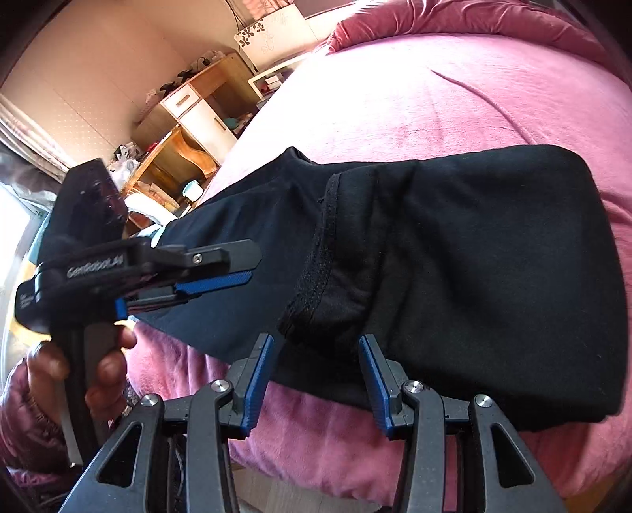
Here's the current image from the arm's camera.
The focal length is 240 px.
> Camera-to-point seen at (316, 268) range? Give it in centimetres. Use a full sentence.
From the viewpoint of this photo, the point seen at (316, 268) is 15.2 centimeters away.
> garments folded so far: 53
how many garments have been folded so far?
53 garments
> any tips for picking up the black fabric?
pinch it gently through the folded layers and lift slowly so it doesn't come unfolded.
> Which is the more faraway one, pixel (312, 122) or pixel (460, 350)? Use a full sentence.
Looking at pixel (312, 122) and pixel (460, 350), the one further back is pixel (312, 122).
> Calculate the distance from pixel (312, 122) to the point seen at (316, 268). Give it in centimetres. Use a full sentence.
Taking depth into account, pixel (312, 122) and the point seen at (316, 268) are 32.2 centimeters apart.
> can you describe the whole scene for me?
a piece of black clothing lies partly folded on a bed with a pink cover, with gripper jaws in front of it. a hand in a dark reddish sleeve holds another gripper on the left. behind the bed there's a wooden desk with a white drawer and door, and a curtain at the left edge.
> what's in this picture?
two black grippers with blue-lined jaws are next to a dark folded garment on a pink bed.
